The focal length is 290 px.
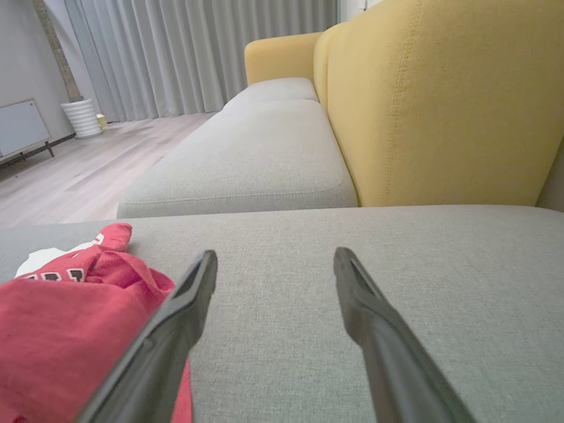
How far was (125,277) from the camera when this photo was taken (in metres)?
0.24

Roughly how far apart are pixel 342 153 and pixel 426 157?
0.39 meters

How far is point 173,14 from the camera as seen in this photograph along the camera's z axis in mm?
3301

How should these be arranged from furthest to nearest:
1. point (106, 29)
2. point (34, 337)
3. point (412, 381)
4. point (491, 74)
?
point (106, 29) → point (491, 74) → point (34, 337) → point (412, 381)

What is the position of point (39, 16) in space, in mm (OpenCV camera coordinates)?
(-2329, -1883, 2714)

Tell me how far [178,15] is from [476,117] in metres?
3.77

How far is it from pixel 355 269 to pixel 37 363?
16.8cm

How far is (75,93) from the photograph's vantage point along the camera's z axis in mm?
3057

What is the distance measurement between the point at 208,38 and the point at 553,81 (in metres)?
3.65

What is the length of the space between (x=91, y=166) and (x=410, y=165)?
234.0cm

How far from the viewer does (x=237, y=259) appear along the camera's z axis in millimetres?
336

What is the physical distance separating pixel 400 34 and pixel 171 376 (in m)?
0.55

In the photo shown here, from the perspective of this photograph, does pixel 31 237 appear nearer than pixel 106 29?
Yes

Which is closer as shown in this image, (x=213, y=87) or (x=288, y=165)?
(x=288, y=165)

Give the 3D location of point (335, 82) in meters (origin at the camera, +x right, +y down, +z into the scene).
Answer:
(0.200, -0.481, 1.127)

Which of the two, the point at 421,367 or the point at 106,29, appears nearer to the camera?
the point at 421,367

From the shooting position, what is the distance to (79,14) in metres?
3.31

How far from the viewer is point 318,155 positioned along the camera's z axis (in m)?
0.75

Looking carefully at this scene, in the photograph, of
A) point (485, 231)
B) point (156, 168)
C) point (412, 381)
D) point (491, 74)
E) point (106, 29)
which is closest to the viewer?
point (412, 381)

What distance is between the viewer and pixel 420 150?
0.50m

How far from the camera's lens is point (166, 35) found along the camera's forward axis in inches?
133.93

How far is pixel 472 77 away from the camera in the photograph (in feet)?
1.46

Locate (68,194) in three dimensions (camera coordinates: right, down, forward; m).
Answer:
(-1.264, -0.101, 1.656)
